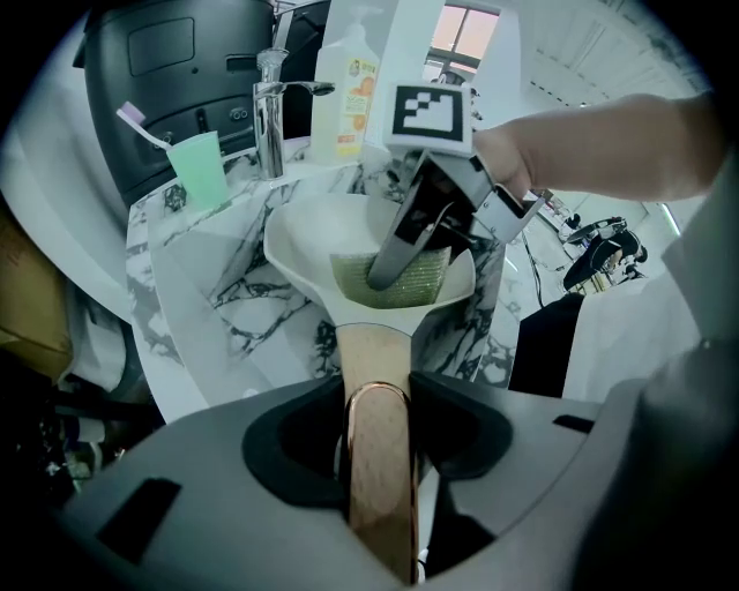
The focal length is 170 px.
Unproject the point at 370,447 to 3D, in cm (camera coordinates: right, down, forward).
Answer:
(0.0, 7.6, 6.9)

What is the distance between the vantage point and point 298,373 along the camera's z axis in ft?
0.72

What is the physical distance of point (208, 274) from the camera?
215 millimetres

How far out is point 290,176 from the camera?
0.836ft

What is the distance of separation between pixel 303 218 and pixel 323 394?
0.988 ft

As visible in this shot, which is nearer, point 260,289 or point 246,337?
point 246,337

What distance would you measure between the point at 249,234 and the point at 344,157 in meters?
0.23

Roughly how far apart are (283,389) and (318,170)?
352mm

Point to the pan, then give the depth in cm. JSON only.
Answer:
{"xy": [314, 231], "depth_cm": 31.4}

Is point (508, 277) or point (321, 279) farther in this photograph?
point (321, 279)

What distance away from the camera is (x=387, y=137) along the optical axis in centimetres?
10.2

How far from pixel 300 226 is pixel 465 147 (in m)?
0.27

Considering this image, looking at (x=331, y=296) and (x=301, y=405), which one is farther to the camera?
(x=331, y=296)

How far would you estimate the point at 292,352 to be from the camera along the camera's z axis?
0.765ft

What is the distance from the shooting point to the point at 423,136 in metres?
0.10

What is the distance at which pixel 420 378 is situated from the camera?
8.4cm

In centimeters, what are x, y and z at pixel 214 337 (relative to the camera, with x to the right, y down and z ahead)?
(-24.3, 7.1, 21.4)

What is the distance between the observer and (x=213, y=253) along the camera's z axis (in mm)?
205
